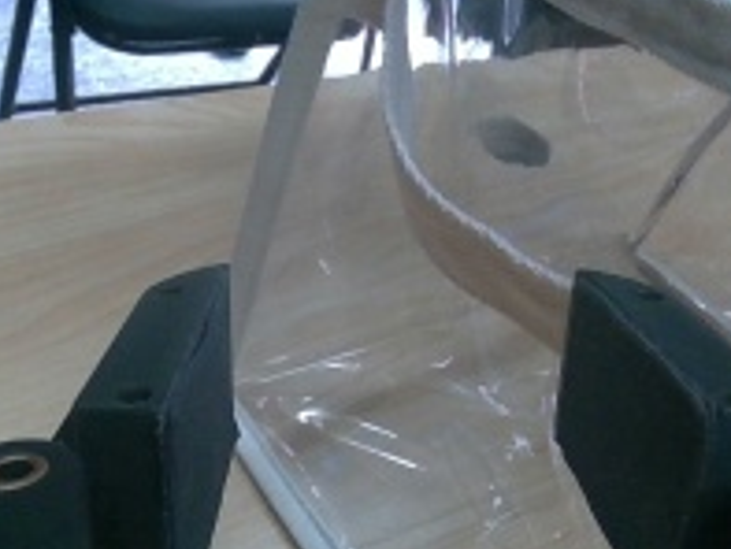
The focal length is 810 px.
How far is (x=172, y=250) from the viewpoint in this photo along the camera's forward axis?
333mm

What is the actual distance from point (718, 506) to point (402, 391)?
0.23 meters

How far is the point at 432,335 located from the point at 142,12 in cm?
62.5

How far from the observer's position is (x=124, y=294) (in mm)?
308

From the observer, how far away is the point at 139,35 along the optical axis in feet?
2.72

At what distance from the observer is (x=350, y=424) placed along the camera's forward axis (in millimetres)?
290

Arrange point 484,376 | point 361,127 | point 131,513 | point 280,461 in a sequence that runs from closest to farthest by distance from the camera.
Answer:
point 131,513, point 280,461, point 484,376, point 361,127

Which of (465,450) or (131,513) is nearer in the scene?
(131,513)

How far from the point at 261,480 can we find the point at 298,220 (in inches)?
5.56

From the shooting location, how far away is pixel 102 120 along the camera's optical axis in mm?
386

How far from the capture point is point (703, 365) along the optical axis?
0.272ft

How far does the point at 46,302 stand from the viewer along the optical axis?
0.29 metres

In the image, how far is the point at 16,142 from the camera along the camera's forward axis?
35.7 cm

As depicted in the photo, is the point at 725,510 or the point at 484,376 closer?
the point at 725,510

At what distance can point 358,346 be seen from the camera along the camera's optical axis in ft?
1.05

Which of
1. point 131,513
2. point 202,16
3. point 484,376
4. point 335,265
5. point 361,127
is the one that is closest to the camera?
point 131,513

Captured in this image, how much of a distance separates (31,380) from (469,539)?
6.23 inches

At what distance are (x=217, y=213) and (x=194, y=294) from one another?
265 mm

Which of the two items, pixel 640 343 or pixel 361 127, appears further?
pixel 361 127

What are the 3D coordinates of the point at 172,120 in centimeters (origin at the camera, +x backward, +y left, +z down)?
(-40.2, 9.7, -7.7)

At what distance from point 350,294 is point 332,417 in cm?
6.7

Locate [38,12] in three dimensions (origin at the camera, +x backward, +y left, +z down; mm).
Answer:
(-932, 383, -306)

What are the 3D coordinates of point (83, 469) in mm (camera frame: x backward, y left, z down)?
(-68, 25, 17)
